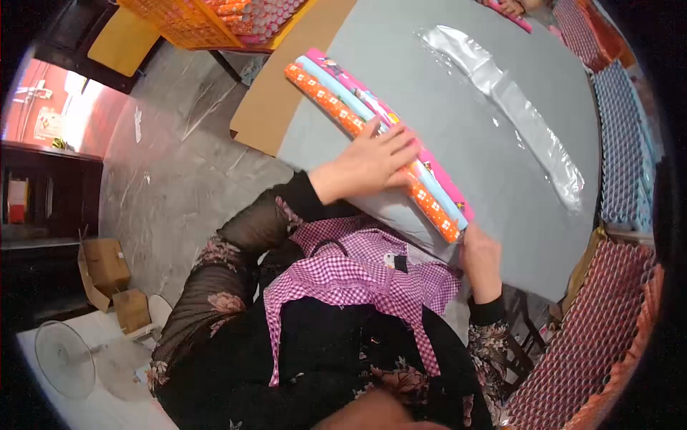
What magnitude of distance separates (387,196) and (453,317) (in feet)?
2.39

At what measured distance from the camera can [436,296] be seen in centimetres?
41.0

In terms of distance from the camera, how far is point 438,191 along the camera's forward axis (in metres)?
0.34

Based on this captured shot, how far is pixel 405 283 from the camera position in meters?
0.30

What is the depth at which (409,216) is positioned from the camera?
0.39 metres

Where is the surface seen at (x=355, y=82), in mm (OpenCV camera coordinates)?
(41, -249, 368)

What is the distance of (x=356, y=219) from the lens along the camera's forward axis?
493 millimetres

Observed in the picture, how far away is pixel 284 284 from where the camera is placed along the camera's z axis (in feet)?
0.81

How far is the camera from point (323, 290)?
25.9 cm

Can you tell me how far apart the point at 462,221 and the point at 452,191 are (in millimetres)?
55

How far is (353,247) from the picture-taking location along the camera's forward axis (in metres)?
0.40

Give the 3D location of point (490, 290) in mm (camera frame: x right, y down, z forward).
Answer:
(259, 126, 280)

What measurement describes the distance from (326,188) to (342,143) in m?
0.13

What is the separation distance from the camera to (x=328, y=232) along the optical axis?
453 mm

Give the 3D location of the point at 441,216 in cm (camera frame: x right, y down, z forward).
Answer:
(17.6, 0.6, 33.2)
